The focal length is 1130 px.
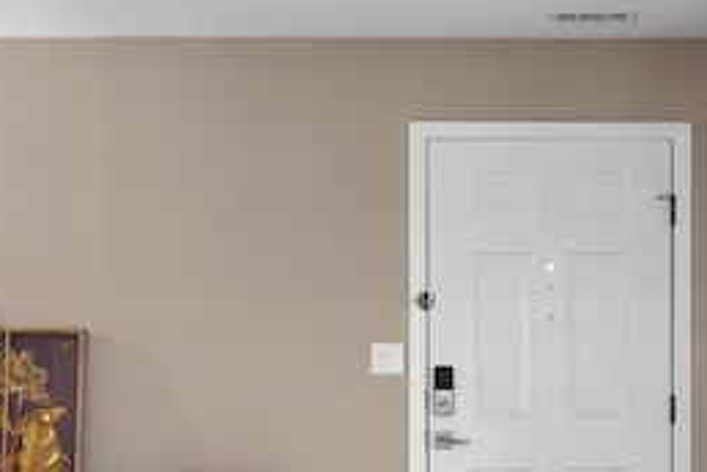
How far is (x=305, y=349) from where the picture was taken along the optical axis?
4.28 metres

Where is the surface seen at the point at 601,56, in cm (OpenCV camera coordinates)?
(92, -67, 420)

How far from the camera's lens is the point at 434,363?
13.8ft

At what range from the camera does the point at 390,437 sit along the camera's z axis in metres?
4.19

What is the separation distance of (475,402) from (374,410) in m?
0.38

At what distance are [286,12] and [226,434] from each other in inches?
60.3

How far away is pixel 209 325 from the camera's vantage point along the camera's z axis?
435 centimetres

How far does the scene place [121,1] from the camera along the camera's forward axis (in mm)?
4028

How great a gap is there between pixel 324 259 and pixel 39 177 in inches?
43.3

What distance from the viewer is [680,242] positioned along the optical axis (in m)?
4.08

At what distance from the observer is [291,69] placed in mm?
4388

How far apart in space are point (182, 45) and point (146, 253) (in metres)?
0.78

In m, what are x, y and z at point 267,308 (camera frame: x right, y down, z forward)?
(-0.31, 0.27, 4.32)

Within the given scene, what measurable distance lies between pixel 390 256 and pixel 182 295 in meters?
0.79

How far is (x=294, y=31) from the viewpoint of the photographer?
430cm

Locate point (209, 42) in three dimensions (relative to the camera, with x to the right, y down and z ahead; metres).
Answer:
(-0.51, -0.70, 4.45)

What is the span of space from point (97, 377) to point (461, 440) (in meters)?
1.37

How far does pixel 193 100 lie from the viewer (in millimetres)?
4445
